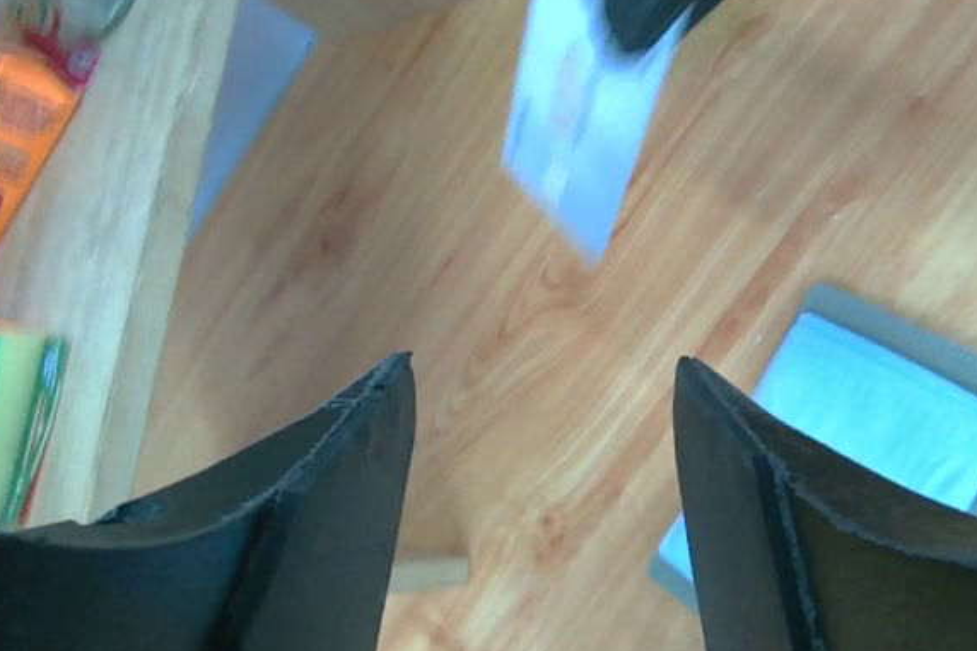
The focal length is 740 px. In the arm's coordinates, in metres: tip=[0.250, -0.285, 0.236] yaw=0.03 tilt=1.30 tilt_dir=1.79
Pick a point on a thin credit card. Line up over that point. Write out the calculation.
Thin credit card: pixel (588, 87)
Going straight down, the gripper lands at: (821, 473)
Gap right in the picture ≈ 0.002 m
Gap up in the picture ≈ 0.075 m
Picture right, in the arm's axes = (cos(yaw), sin(yaw)) = (cos(0.03), sin(0.03)) = (1.000, 0.030)
Picture up, in the arm's axes = (-sin(yaw), cos(yaw)) = (-0.030, 1.000)
Move = gap right × picture right + gap up × picture up = 0.002 × (1.000, 0.030) + 0.075 × (-0.030, 1.000) = (0.000, 0.075) m
Goal = tip + move = (0.250, -0.285) + (0.000, 0.075) = (0.250, -0.210) m
Length of the move = √(0.000² + 0.075²) = 0.075 m
Lined up before moving (within 0.02 m)? 0.075 ≥ 0.02, so no
